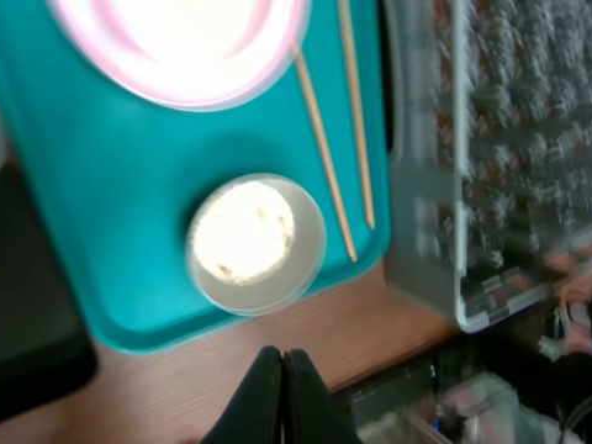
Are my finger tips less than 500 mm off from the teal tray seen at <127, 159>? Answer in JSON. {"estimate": true}
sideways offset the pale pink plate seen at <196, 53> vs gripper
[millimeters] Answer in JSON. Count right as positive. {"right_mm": -67}
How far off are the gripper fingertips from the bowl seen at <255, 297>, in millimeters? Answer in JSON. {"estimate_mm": 267}
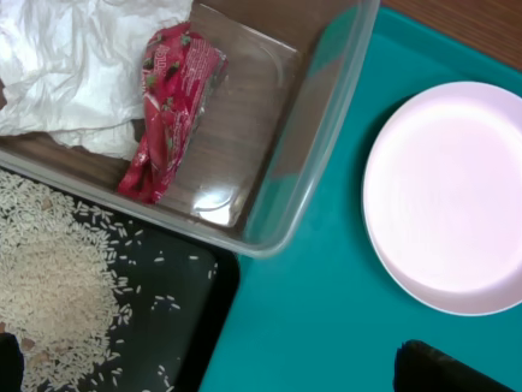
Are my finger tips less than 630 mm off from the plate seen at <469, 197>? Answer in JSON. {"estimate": true}
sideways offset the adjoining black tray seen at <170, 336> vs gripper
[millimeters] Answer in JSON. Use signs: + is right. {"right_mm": -31}
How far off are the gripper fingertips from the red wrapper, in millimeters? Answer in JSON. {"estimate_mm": 214}
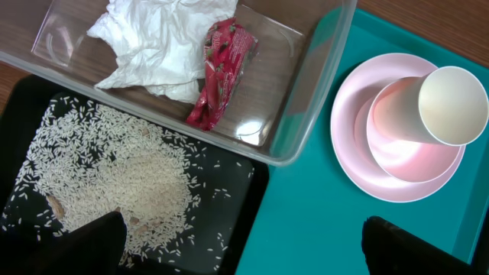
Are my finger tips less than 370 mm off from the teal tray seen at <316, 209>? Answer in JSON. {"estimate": true}
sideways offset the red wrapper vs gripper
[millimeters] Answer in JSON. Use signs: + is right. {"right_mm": -15}
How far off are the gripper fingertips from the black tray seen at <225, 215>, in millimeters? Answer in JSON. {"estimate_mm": 214}
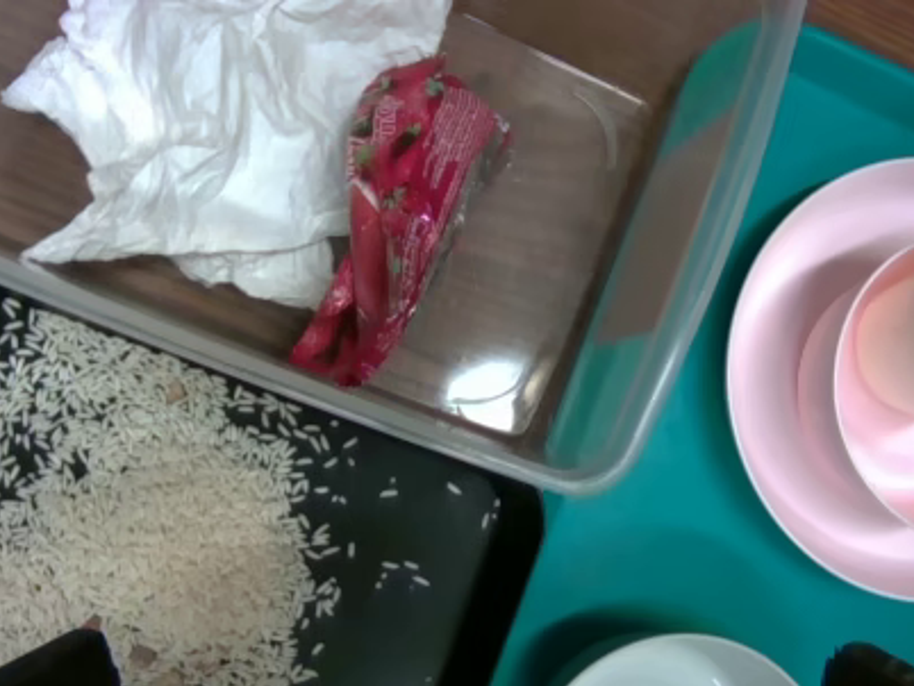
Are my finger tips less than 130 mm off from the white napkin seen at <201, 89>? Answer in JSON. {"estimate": false}
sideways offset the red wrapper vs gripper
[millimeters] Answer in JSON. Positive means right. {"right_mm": -15}
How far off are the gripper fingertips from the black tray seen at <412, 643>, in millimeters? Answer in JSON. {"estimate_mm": 215}
